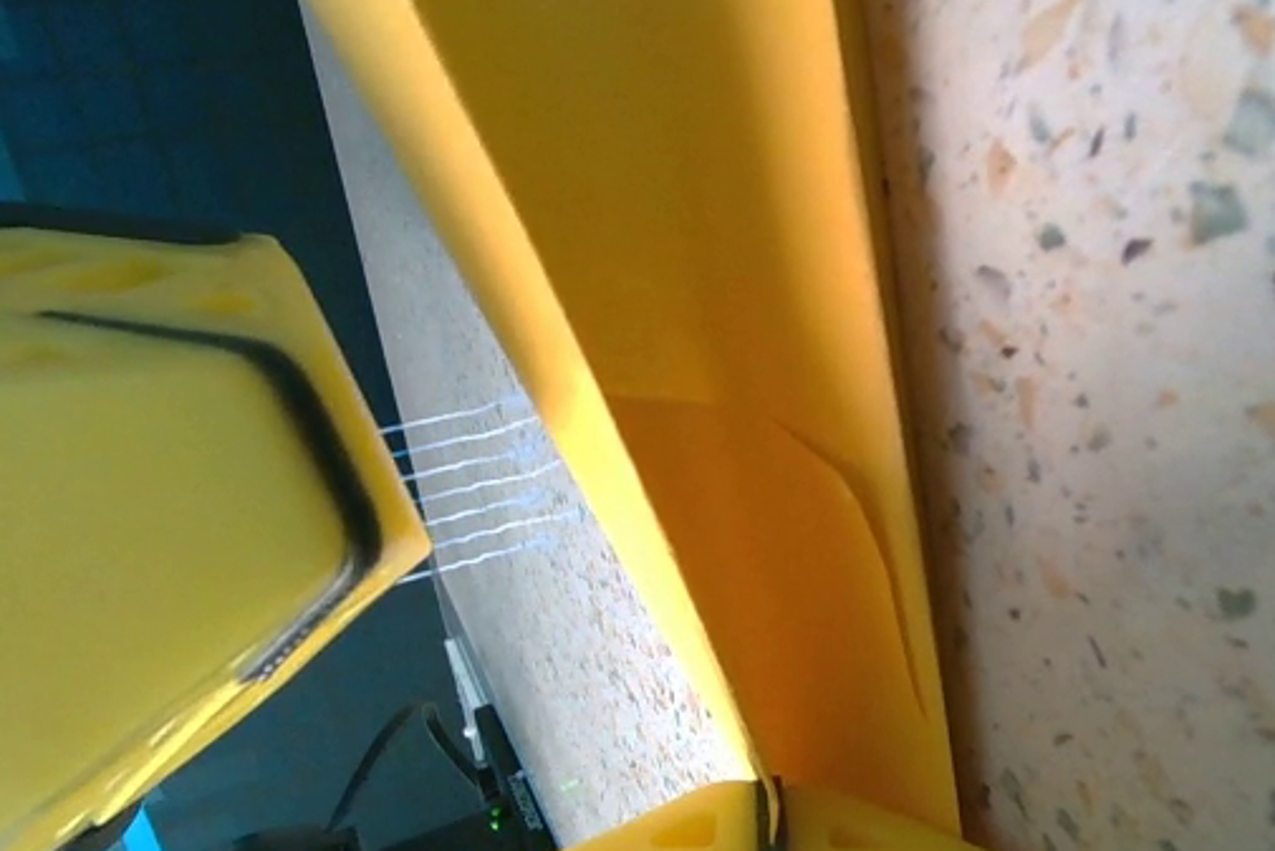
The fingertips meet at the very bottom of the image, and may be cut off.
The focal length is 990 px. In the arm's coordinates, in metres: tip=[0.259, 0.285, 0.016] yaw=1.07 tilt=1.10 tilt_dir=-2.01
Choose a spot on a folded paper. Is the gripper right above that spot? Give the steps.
Folded paper: pixel (682, 180)
Going straight down, the gripper lands at: (884, 791)
Error right in the image ≈ -0.012 m
Error up in the image ≈ 0.058 m
Image right, in the arm's axes = (cos(yaw), sin(yaw)) = (cos(1.07), sin(1.07)) = (0.480, 0.877)
Image up, in the arm's axes = (-sin(yaw), cos(yaw)) = (-0.877, 0.480)
Move = error right × image right + error up × image up = -0.012 × (0.480, 0.877) + 0.058 × (-0.877, 0.480) = (-0.057, 0.017) m
Target = tip + move = (0.259, 0.285) + (-0.057, 0.017) = (0.202, 0.302) m
Length of the move = √((-0.057)² + 0.017²) = 0.059 m
Lined up (within 0.02 m)? 0.059 ≥ 0.02, so no
